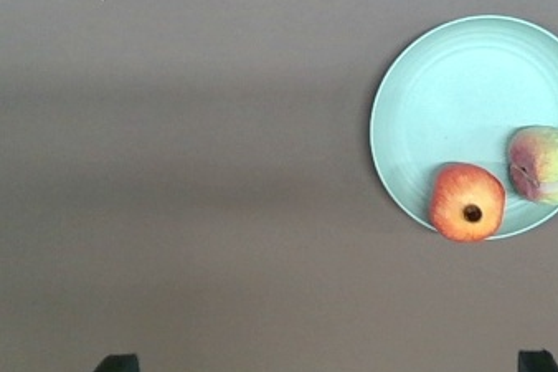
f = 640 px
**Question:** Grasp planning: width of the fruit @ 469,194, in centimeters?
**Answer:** For the fruit @ 469,194, the width is 6.6 cm.

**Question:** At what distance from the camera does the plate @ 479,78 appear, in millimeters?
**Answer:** The plate @ 479,78 sits 633 mm from the camera.

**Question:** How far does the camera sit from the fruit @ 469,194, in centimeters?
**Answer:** The distance between the lens and the fruit @ 469,194 is 59.5 cm.

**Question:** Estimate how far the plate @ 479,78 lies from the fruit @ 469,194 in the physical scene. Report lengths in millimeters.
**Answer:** The distance from the fruit @ 469,194 to the plate @ 479,78 is 118 mm.

